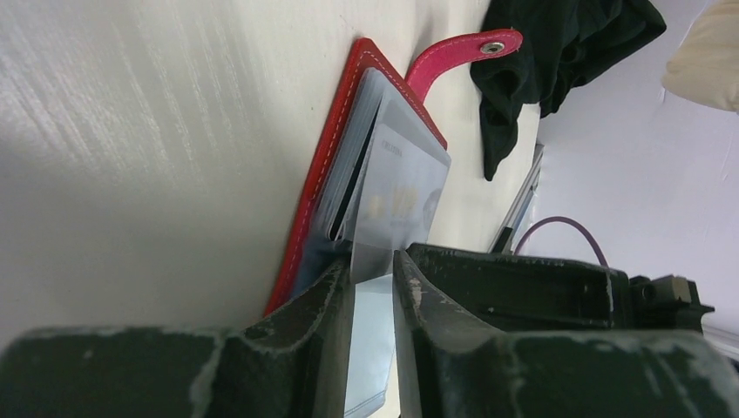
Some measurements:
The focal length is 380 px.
Operator: how much deeper in the frame is the silver credit card at (403,183) than the worktop at (132,131)
[millimeters]
Robot: 77 millimeters
Operator: How far away does the spot at (599,315) sit from the point where this was shot? [millimeters]
Robot: 149 millimeters
Operator: Please tell me the depth of the spot at (536,264) as seen from the camera. [millimeters]
Robot: 158 millimeters
Operator: Which one's further back, the spot at (552,277) or the black cloth at (558,52)?
Robot: the black cloth at (558,52)
